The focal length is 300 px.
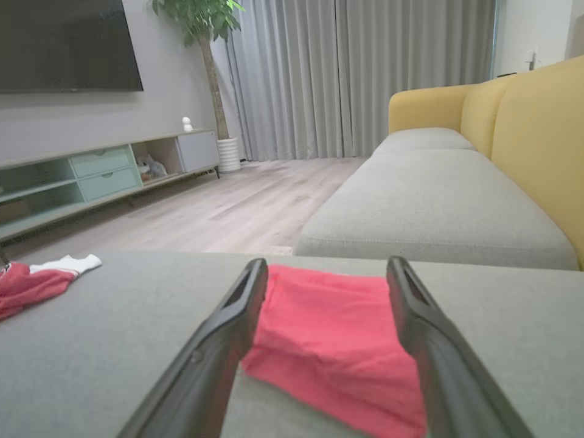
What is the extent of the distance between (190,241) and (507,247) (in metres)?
1.49

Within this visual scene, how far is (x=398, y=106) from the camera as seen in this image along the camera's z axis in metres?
2.62

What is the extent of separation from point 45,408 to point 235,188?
251.7cm

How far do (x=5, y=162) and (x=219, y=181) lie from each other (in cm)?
162.0

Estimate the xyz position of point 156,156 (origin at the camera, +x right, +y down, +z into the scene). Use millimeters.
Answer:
(-1214, -560, 2870)

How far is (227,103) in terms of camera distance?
12.775 feet

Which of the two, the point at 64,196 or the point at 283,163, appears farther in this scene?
the point at 283,163

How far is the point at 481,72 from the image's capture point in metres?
2.93

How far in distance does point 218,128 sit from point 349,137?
59.28 inches

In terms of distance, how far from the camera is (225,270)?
0.46 meters

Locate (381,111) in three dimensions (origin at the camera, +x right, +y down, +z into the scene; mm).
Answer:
(1015, -1226, 3416)

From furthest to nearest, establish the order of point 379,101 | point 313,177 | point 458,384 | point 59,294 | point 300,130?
point 300,130
point 379,101
point 313,177
point 59,294
point 458,384

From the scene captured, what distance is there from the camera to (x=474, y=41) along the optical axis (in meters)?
2.88

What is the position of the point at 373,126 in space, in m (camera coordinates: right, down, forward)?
(0.953, -1.077, 3.491)

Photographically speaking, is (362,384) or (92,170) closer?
(362,384)

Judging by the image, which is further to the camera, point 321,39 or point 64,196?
point 321,39

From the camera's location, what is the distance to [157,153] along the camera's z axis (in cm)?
285.5

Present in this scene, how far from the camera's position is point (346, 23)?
329.1 centimetres

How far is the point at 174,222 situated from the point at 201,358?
6.837 feet

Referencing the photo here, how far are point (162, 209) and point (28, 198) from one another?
767 millimetres

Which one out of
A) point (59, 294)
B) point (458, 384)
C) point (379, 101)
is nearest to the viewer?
point (458, 384)

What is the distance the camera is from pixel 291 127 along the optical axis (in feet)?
12.73

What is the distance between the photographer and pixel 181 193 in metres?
2.81
